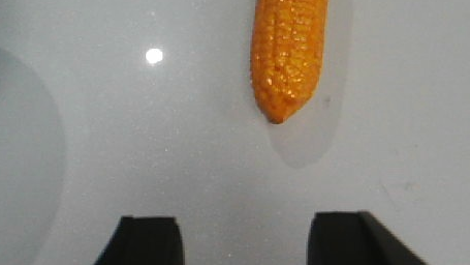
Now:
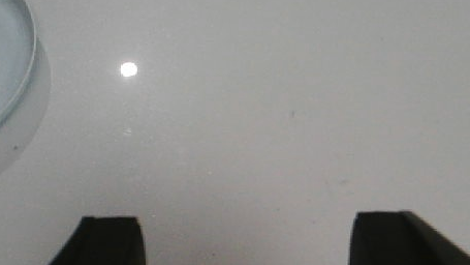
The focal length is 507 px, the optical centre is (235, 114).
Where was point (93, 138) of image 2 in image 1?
[73, 167]
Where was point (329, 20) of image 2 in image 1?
out of view
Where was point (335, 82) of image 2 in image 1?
[378, 48]
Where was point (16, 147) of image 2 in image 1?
out of view
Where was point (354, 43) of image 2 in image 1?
out of view
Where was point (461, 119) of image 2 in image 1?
out of view
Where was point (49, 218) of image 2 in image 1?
out of view
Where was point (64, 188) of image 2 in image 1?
[42, 240]
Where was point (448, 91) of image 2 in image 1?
out of view
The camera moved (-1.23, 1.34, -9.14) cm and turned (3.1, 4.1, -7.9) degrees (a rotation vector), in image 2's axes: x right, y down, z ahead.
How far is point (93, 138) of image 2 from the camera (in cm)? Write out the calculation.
Match in image 1: (73, 167)
Lens distortion: small
Corrected for the turn = (73, 167) rotated by (-3.1, -4.1, 7.9) degrees = (23, 170)
Disparity in x = 23 − 93 = -70 px
Pixels from centre = 23 − 235 = -212 px
Depth = (focal length × move right − pixels from centre × move ahead) / disparity = (507 × (-1.23) − (-212) × (-9.14)) / (-70) = (-623.61 − 1937.68) / (-70) = -2561.29 / (-70) = 36.6 cm
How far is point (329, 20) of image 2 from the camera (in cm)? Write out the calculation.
Match in image 1: out of view, so can't triangulate
Depth ≈ 42.5 cm
